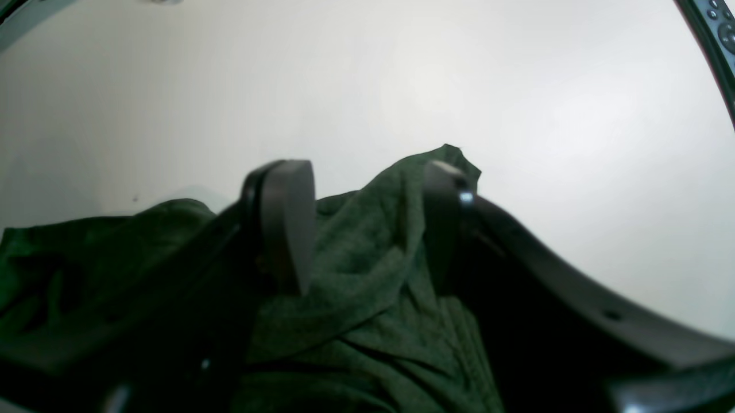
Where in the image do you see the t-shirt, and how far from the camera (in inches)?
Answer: (374, 258), 8.3 inches
